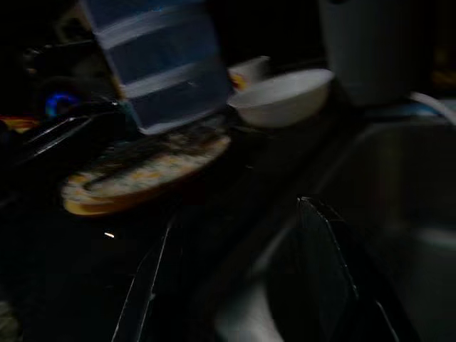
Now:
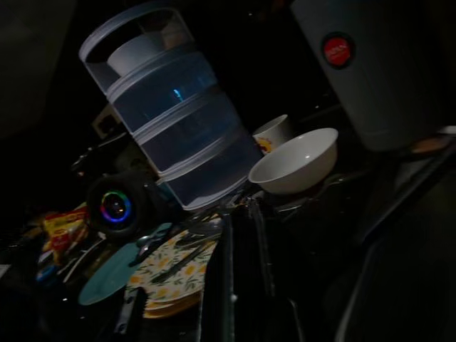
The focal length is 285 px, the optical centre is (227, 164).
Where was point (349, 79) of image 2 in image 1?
[340, 18]
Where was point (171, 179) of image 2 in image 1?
[133, 97]
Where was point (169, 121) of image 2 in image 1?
[141, 29]
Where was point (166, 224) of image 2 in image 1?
[119, 142]
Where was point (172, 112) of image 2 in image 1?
[146, 19]
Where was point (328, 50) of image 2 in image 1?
out of view
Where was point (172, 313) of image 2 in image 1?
[109, 210]
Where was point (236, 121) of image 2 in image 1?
[215, 50]
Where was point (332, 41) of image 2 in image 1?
out of view
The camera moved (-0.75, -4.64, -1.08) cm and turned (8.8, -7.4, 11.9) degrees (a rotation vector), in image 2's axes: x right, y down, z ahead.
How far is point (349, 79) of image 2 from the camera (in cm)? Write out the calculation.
In image 1: (340, 18)
Lens distortion: small
With the camera's turn undone = (340, 18) rotated by (-8.8, 7.4, -11.9) degrees = (347, 40)
Parallax in y = 40 − 79 = -39 px
Pixels from centre = 40 − 164 = -124 px
Depth = (focal length × move down − pixels from centre × move ahead) ÷ parallax = (285 × (-4.64) − (-124) × (-1.08)) ÷ (-39) = (-1322.4 − 133.92) ÷ (-39) = -1456.32 ÷ (-39) = 37.3 cm
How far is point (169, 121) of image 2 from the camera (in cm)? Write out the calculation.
In image 1: (141, 29)
Lens distortion: small
With the camera's turn undone = (141, 29) rotated by (-8.8, 7.4, -11.9) degrees = (164, 97)
Parallax in y = 97 − 121 = -24 px
Pixels from centre = 97 − 164 = -67 px
Depth = (focal length × move down − pixels from centre × move ahead) ÷ parallax = (285 × (-4.64) − (-67) × (-1.08)) ÷ (-24) = (-1322.4 − 72.36) ÷ (-24) = -1394.76 ÷ (-24) = 58.1 cm
